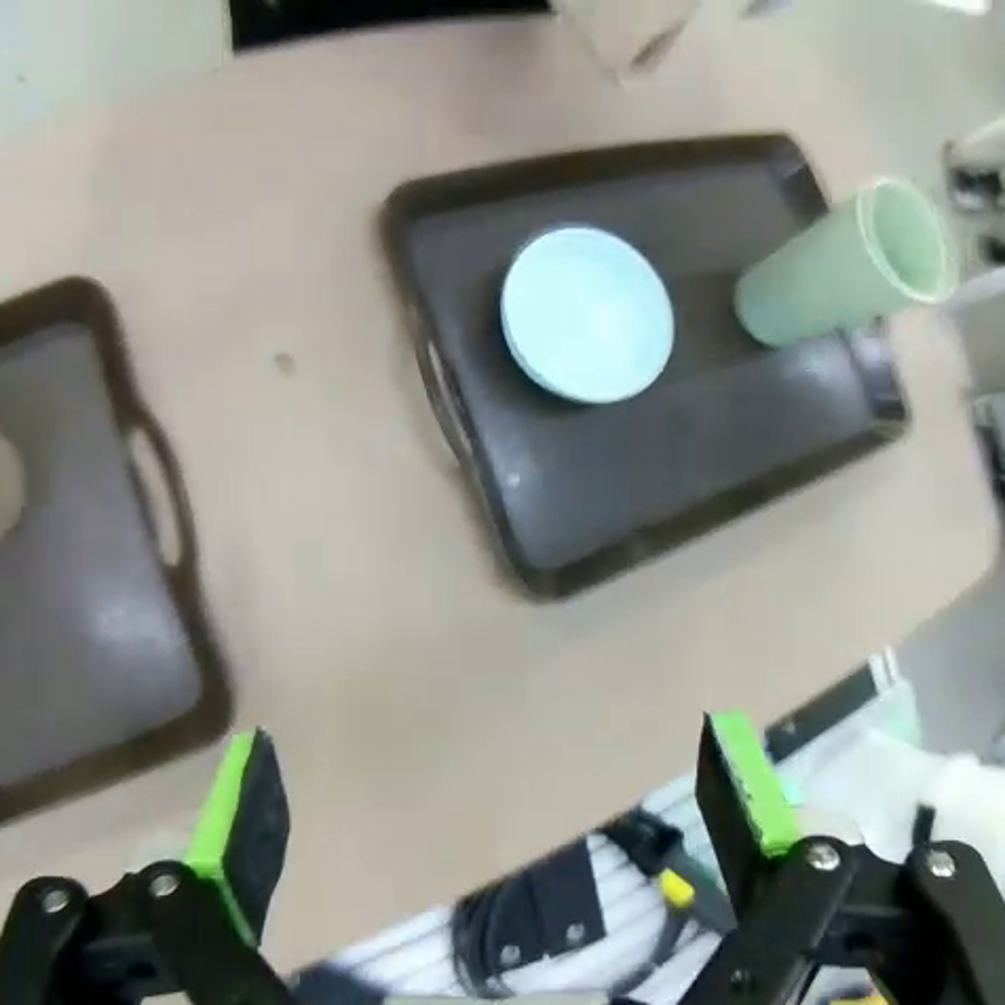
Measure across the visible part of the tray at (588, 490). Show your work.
Actual size ~ 29.1 cm
Opposite edges: (564, 155), (724, 521)
Size in pixels = sqrt((724 - 564)**2 + (521 - 155)**2) = 399 px
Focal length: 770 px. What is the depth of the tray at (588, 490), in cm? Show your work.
Distance = focal length * actual size / size in pixels = 770 * 29.1 / 399 = 56.2 cm
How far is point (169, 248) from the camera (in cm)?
42.9
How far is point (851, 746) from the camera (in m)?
0.741
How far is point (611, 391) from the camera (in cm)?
46.9
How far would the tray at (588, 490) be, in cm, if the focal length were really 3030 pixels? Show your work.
Distance = focal length * actual size / size in pixels = 3030 * 29.1 / 399 = 221.0 cm
